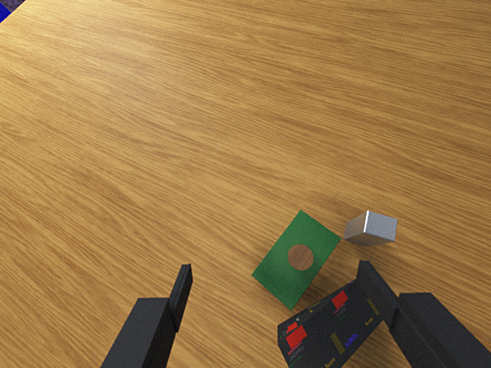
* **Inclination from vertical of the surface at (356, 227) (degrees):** 0°
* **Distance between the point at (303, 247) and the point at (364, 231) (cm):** 7.8 cm
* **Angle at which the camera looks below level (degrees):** 68°
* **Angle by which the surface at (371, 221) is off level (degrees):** 0°
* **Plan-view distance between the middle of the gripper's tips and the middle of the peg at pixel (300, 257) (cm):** 3.3 cm
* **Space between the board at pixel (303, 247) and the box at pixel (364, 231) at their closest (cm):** 0.4 cm
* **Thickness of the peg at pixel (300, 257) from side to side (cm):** 3.0 cm
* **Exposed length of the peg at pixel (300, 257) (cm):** 0.7 cm
